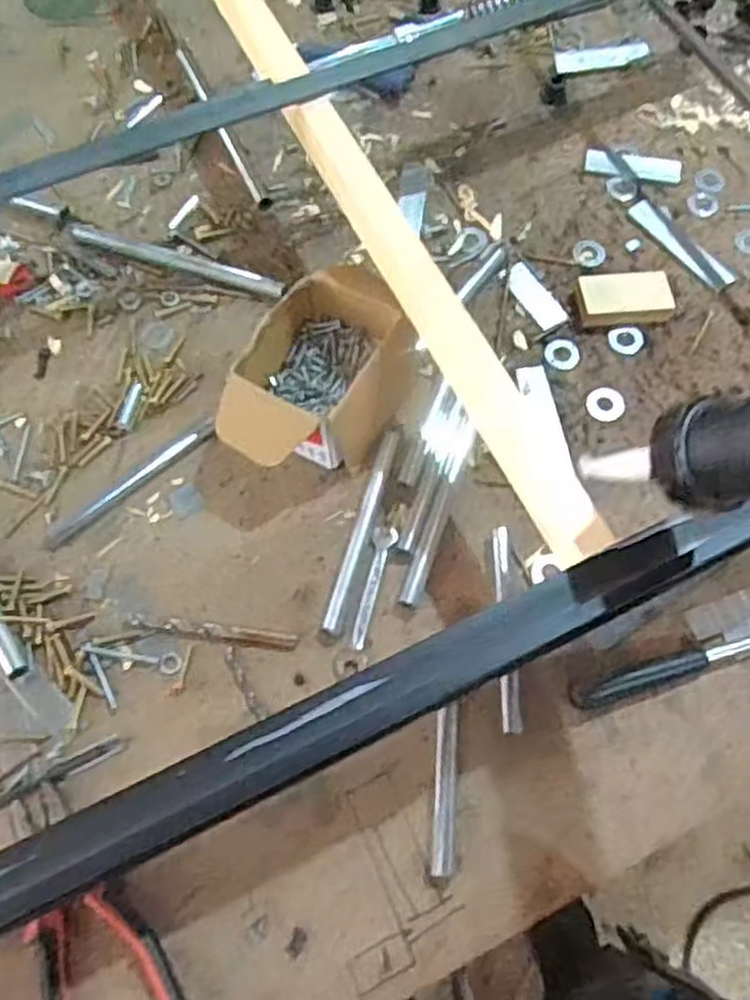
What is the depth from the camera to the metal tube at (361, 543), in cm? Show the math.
Edges: (396, 428), (328, 638)
True size across the line of sight ~ 17.1 cm
Size in the image = sqrt((396 - 328)**2 + (638 - 428)**2) = 221 px
Focal length ~ 800 px
Depth = focal length * true size / size in the image = 800 * 17.1 / 221 = 61.9 cm
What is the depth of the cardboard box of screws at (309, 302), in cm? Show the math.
Edges: (326, 268), (325, 468)
True size across the line of sight ~ 16.1 cm
Size in the image = sqrt((326 - 325)**2 + (468 - 268)**2) = 200 px
Depth = focal length * true size / size in the image = 800 * 16.1 / 200 = 64.4 cm
